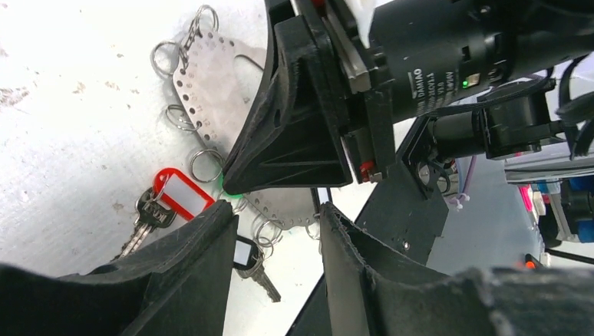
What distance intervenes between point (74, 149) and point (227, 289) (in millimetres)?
116

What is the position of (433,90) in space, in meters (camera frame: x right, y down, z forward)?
(0.060, -0.034, 0.147)

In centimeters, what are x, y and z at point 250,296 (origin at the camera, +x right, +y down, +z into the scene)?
(-3.3, 9.1, 23.3)

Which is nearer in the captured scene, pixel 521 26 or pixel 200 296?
pixel 200 296

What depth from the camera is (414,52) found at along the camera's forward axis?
0.14 meters

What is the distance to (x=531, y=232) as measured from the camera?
808 mm

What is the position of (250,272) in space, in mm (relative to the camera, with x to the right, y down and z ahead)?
(-33, 74, 234)

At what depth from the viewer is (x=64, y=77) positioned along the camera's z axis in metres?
0.17

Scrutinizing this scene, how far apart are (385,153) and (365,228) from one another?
19.0 cm

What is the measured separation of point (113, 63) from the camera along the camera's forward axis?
0.19 metres

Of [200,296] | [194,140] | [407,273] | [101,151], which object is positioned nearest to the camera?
[407,273]

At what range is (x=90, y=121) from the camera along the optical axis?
18.0 cm

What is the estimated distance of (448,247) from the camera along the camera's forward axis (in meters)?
0.47

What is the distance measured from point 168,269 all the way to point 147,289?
1.3 cm

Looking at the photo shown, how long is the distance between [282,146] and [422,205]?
31.5 cm

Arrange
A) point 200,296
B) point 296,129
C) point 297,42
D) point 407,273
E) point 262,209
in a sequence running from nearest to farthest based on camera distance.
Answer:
point 407,273 < point 200,296 < point 297,42 < point 296,129 < point 262,209

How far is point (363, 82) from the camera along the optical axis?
0.12 metres

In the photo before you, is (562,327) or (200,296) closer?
(562,327)

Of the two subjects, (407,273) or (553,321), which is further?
(407,273)

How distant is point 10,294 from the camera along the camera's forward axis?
34 millimetres

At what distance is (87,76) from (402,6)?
170 millimetres

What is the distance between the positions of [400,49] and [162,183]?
0.496 feet

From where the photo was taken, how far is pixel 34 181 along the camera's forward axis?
15.8 centimetres
